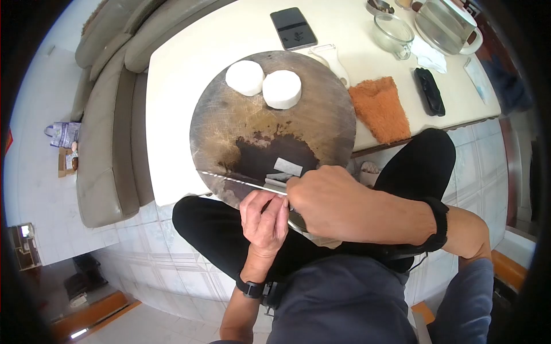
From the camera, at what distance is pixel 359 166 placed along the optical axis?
2.372ft

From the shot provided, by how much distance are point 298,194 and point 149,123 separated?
511mm

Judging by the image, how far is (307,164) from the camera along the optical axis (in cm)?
27.4

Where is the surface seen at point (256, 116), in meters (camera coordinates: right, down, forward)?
(-0.031, -0.113, 0.292)

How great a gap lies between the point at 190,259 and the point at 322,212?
111.5 centimetres

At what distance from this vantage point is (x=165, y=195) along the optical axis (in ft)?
1.32

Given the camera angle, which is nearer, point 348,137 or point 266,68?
point 348,137

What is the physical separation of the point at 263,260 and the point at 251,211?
113 mm

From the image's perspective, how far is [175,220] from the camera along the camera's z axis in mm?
339

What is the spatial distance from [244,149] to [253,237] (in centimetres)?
14.7

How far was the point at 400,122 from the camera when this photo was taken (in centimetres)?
25.1

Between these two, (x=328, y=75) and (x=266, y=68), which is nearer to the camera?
(x=328, y=75)

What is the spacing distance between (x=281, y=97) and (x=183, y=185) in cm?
31.2

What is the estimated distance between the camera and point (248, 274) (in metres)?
0.30

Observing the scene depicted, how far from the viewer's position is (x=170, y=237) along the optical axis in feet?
3.27

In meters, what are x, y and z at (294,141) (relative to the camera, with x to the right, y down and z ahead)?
(0.032, -0.065, 0.279)

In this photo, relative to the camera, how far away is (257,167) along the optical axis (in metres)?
0.29

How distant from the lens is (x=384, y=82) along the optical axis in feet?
0.80

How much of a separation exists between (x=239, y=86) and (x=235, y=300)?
1.302ft

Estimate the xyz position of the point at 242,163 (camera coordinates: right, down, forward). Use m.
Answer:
(-0.054, -0.031, 0.299)
